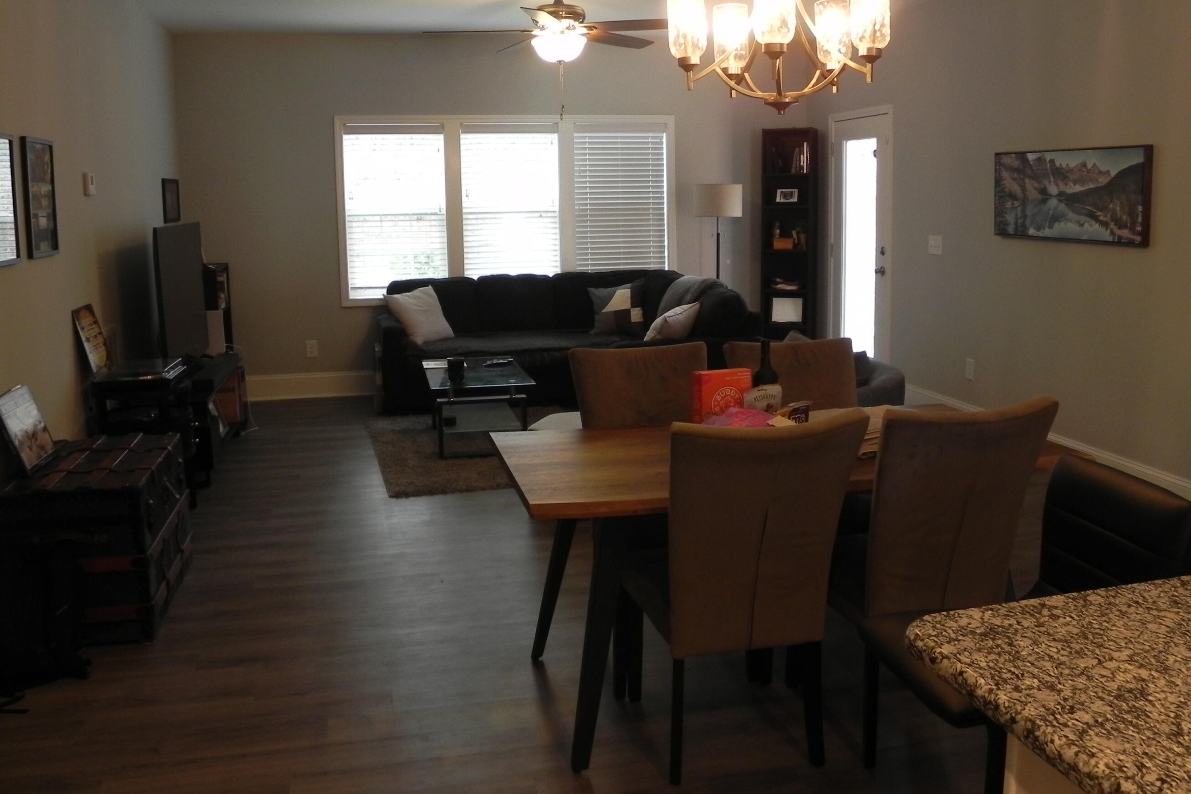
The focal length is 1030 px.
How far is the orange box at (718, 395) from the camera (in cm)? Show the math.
Edge pixels: (692, 386), (751, 386)
Real size: about 19.2 cm
Apparent size = 751 - 692 = 59 px
Distance = focal length * real size / apparent size = 1030 * 19.2 / 59 = 335.2 cm
